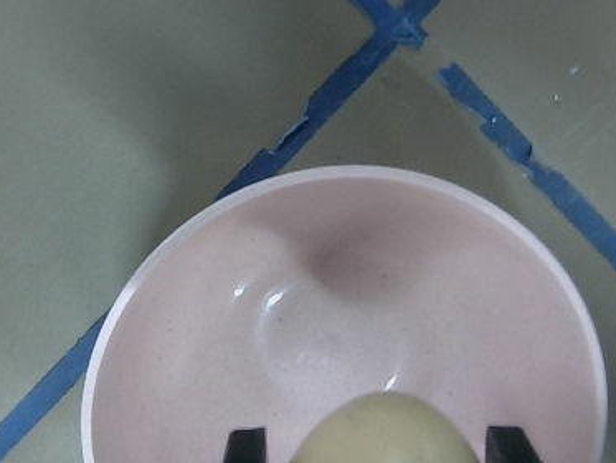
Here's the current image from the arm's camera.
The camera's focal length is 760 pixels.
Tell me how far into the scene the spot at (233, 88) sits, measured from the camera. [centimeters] The depth is 26.5 centimeters.
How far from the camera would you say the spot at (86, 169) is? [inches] Somewhere near 10.5 inches.
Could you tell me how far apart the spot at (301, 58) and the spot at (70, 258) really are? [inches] Around 4.3 inches.
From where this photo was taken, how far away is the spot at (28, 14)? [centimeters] Close to 25.5 centimeters.
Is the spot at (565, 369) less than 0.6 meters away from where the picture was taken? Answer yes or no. yes
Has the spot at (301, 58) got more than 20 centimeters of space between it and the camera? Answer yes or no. yes
